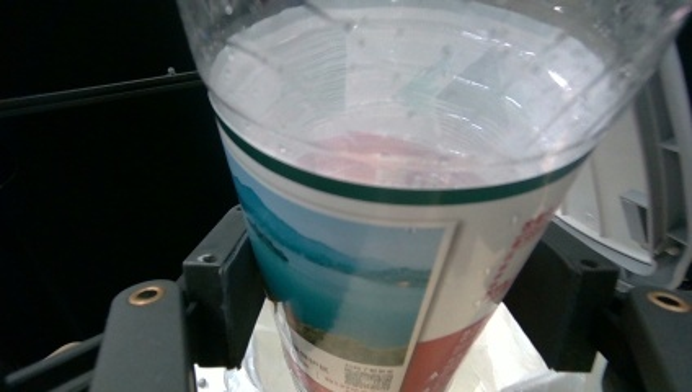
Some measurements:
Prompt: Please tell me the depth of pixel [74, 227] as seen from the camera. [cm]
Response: 105.5

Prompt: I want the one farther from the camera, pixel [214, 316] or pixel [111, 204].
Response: pixel [111, 204]

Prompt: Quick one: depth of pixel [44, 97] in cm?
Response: 85.7

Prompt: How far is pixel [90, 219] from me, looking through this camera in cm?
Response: 105.2

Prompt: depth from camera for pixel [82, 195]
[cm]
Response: 101.5

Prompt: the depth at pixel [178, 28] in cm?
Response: 88.1

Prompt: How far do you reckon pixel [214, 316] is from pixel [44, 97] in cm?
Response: 108.8

